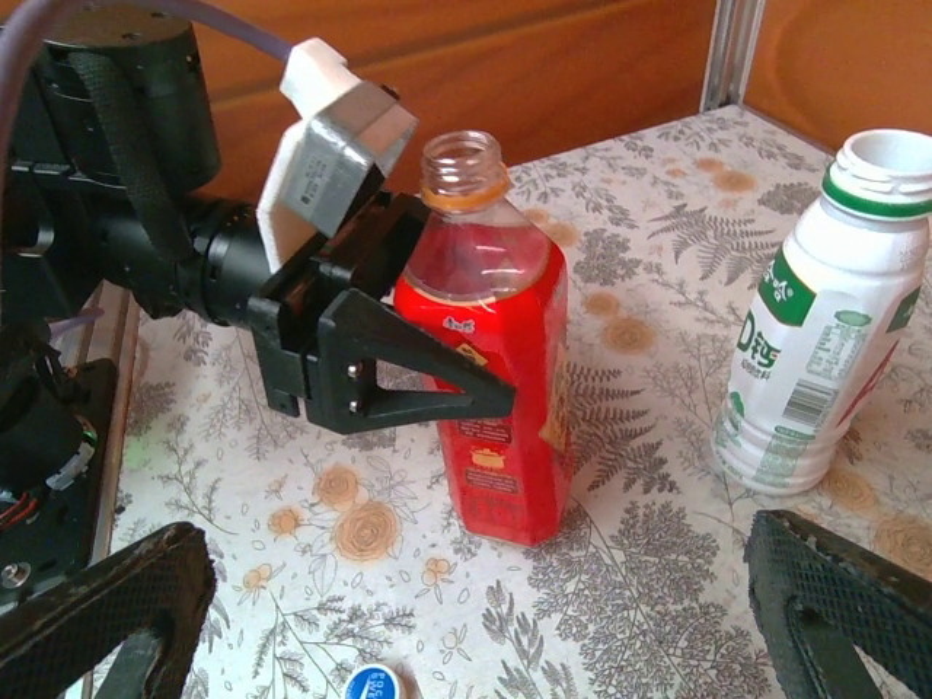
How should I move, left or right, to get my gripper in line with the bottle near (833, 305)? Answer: right
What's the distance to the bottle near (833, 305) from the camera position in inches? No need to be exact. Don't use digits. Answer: nine inches
